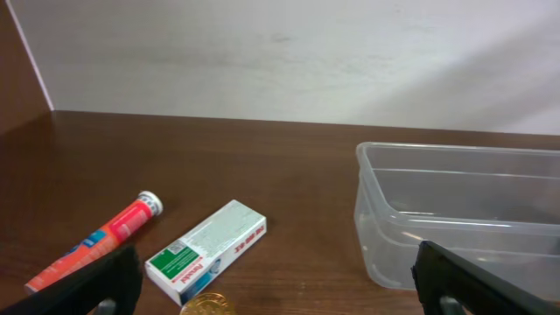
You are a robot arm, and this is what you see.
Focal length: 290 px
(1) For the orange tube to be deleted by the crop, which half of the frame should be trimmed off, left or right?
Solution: Left.
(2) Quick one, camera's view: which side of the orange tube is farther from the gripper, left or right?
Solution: Left.
